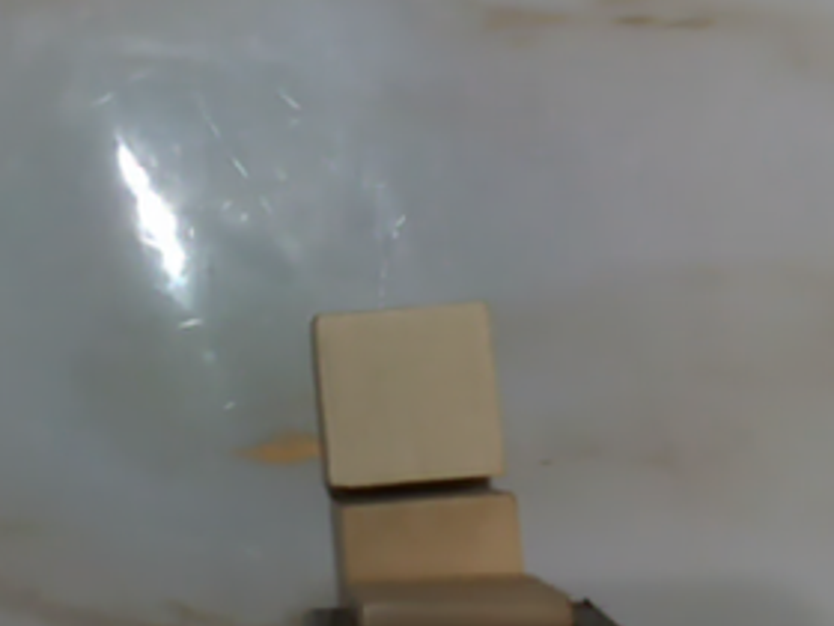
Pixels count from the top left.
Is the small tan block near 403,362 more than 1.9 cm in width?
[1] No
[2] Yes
[2]
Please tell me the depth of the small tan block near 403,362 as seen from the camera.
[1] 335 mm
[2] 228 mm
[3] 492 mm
[2]
